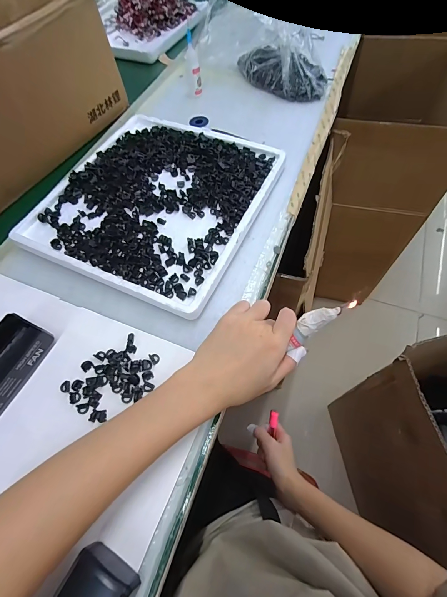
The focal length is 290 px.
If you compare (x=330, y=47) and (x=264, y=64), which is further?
(x=330, y=47)

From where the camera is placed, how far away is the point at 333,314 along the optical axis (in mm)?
277

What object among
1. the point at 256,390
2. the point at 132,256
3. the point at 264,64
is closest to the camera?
the point at 256,390

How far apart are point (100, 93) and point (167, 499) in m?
0.553

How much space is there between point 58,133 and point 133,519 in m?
0.494

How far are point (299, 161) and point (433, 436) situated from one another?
1.494 feet

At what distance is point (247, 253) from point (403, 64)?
867mm

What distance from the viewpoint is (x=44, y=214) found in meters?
0.364

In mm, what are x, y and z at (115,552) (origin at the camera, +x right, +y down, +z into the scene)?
(-78, 184, 212)

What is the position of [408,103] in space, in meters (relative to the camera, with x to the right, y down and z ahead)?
(0.536, -0.565, 0.845)

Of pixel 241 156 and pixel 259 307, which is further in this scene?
pixel 241 156

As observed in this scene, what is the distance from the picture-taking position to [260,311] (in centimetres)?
28.5

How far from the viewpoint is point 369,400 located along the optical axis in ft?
2.127

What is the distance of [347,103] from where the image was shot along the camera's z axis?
89.4 cm

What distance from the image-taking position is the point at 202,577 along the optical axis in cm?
31.1

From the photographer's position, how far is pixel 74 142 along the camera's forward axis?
0.460m

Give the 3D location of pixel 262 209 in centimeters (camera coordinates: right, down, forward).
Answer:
(5.1, -11.4, 37.6)

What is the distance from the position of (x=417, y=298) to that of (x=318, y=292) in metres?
0.412

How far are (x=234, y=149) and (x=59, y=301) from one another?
0.300 metres

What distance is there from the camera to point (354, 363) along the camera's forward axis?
873 mm

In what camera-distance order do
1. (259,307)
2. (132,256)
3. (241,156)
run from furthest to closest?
1. (241,156)
2. (132,256)
3. (259,307)

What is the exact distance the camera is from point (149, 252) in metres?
0.329

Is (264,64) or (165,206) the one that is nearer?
(165,206)
